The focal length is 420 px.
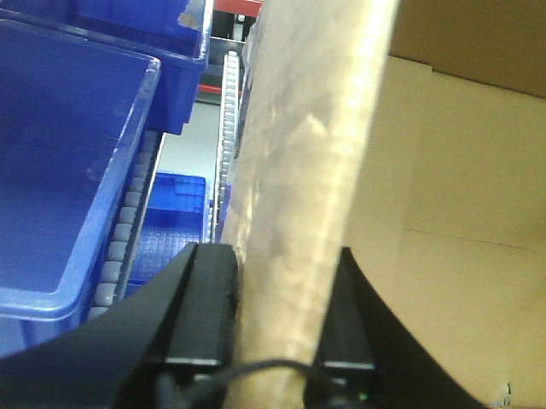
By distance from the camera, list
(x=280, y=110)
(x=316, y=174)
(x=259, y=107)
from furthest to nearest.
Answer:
(x=259, y=107)
(x=280, y=110)
(x=316, y=174)

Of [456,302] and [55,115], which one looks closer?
[456,302]

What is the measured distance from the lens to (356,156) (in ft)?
0.223

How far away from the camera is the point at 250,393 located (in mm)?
77

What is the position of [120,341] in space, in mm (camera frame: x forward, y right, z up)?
(71, -24, -26)

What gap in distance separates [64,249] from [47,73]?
11.05 inches

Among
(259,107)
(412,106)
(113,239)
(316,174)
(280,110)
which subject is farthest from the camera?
(113,239)

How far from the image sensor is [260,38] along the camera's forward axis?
7.57 inches

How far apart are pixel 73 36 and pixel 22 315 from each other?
0.442 m

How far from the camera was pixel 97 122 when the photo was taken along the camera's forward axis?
0.705 m

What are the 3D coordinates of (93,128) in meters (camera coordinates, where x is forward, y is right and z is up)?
(0.710, -0.285, 0.097)

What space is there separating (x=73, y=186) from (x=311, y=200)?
0.623m

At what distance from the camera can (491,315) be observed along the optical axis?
365 mm

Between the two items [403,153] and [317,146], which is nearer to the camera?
[317,146]

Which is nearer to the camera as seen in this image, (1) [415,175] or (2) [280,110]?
(2) [280,110]

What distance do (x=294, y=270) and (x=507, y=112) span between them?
1.095 ft

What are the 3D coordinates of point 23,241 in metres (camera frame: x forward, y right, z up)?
(0.533, -0.301, -0.070)

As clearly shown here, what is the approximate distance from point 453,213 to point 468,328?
0.102 meters

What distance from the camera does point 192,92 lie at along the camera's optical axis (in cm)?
69.9

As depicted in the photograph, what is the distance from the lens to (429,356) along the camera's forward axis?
76 mm

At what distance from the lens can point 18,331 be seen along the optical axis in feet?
1.061

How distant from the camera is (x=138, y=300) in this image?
0.088 m

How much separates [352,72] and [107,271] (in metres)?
0.513
